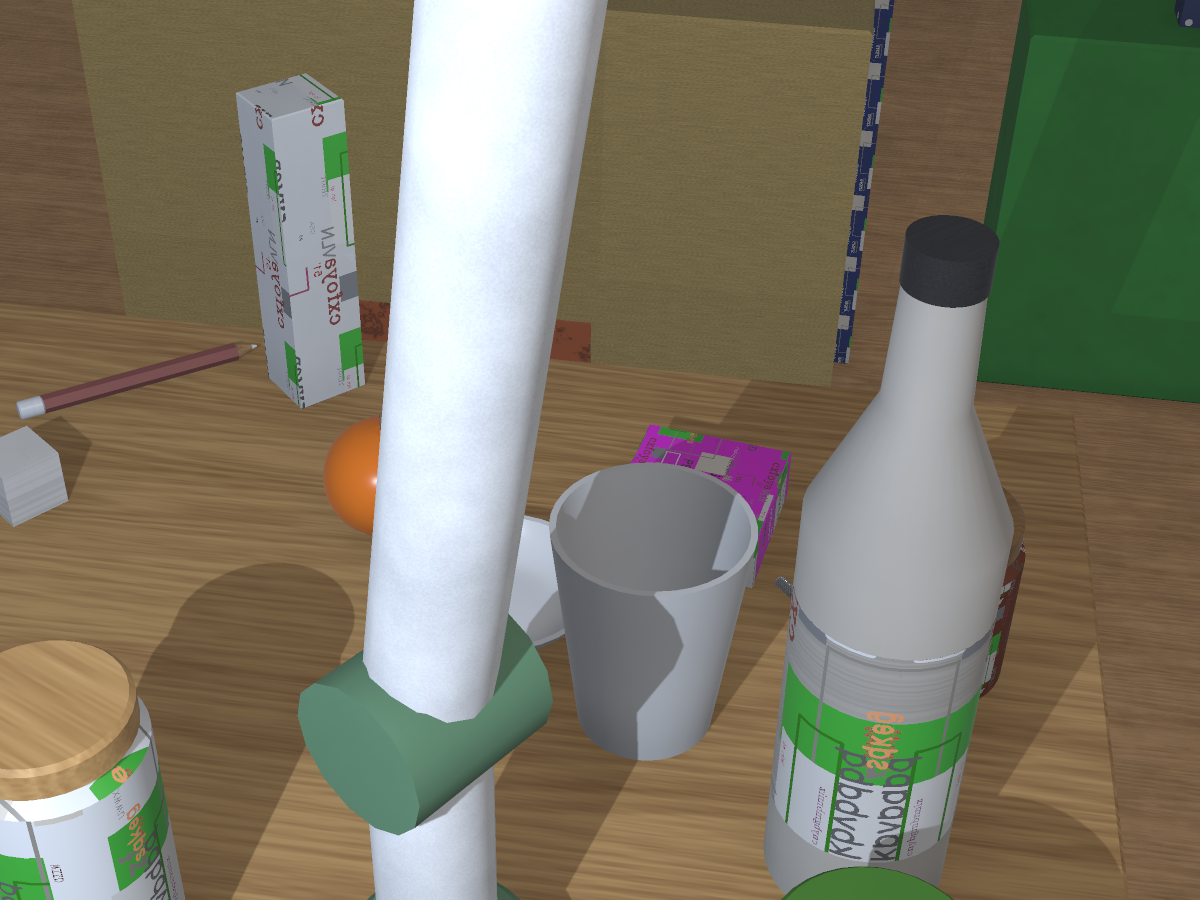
Question: What's the biggest dimension of the cup?
Answer: approximately 13.0 cm

Question: How far is it from the block at x=28, y=476 over to the pencil at x=131, y=380?
Answer: approximately 11.8 cm

Question: Does the cup measure less than 4 cm from side to side?
Answer: no

Question: Need depth of the pencil from the camera.
Answer: approximately 99.8 cm

Question: Please determine how far apart the cup at x=650, y=637 and the bottle at x=895, y=591 are.
Answer: approximately 14.8 cm

